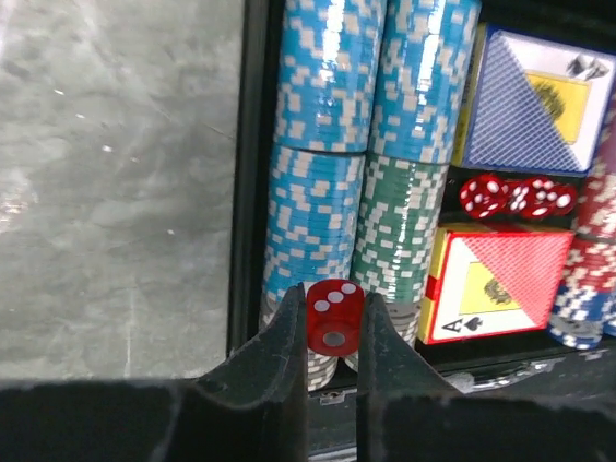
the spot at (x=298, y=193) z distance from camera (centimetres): 19.2
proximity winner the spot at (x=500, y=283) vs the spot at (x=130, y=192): spot at (x=130, y=192)
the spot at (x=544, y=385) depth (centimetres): 34.8
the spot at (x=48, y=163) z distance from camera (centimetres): 20.3
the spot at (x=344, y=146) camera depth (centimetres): 18.7
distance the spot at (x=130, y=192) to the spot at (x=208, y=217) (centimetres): 3.5
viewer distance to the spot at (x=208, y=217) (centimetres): 22.9
